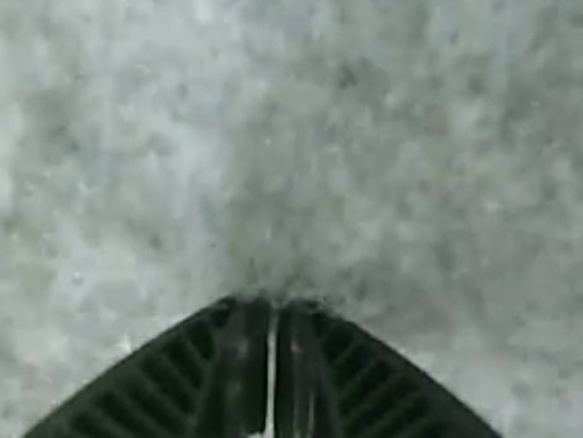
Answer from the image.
What's the distance to the spot at column 478, row 86 from the camera position?
A. 9.1 inches
B. 2.4 inches
C. 4.6 inches
C

Looking at this photo, what's the depth of the spot at column 19, row 81?
A. 2.5 inches
B. 4.7 inches
B

Estimate the real-world distance between the spot at column 239, row 67 and the spot at column 19, row 81.
A. 0.6 inches
B. 1.1 inches
C. 2.1 inches
B

Depth estimate for the spot at column 179, row 183, please.
A. 4.9 inches
B. 9.7 inches
C. 19.0 inches
A

Guess how far the spot at column 239, row 67 is from the lens.
A. 1.5 inches
B. 0.8 inches
C. 4.6 inches
D. 2.6 inches
C

How far is the spot at column 179, row 183 away from the spot at column 513, row 368?
A. 1.2 inches
B. 2.1 inches
C. 0.6 inches
D. 0.3 inches
B

The spot at column 478, row 86 and the spot at column 276, row 98: distance (inches)?
1.0 inches.

